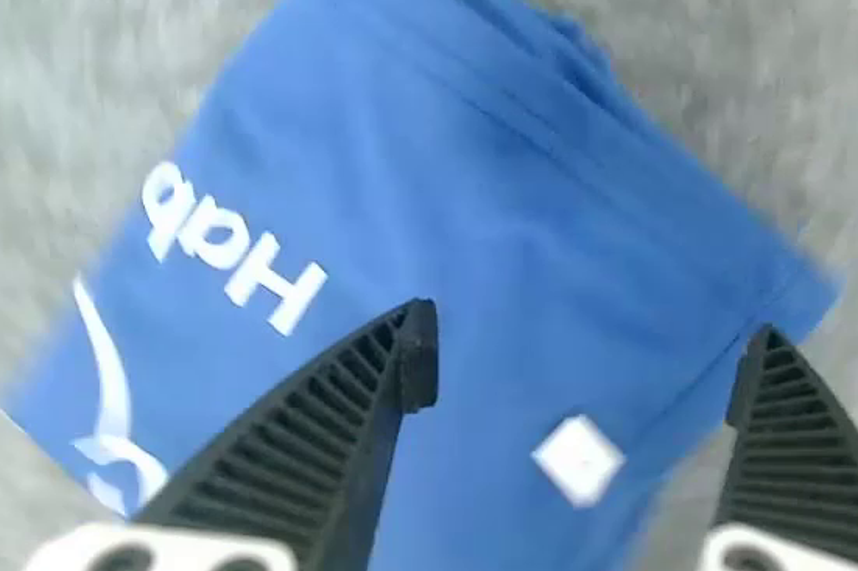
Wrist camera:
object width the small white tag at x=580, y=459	20 mm.
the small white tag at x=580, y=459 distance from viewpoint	184 mm.
